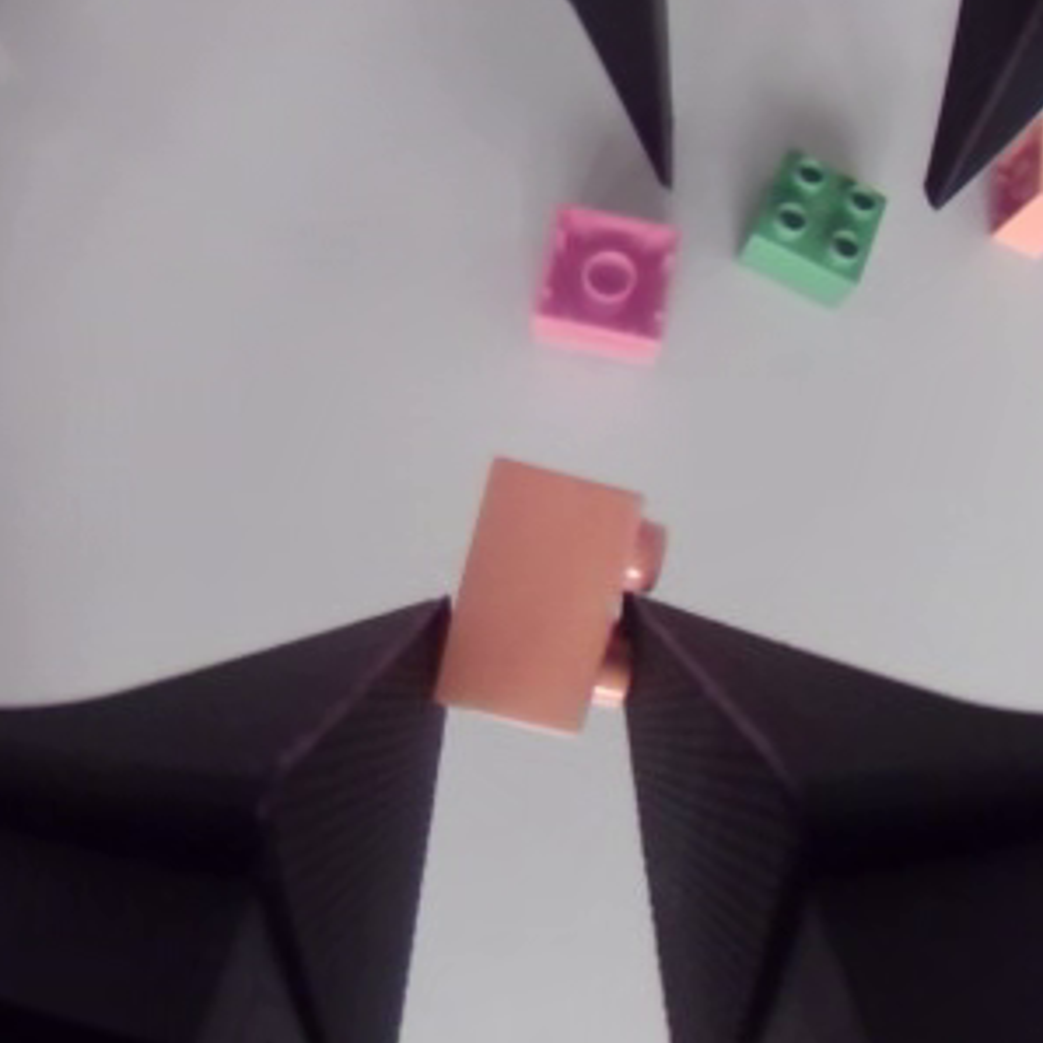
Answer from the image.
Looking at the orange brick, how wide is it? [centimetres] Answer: about 2.1cm
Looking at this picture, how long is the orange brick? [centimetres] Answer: about 3.1cm
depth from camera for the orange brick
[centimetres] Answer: about 9.3cm
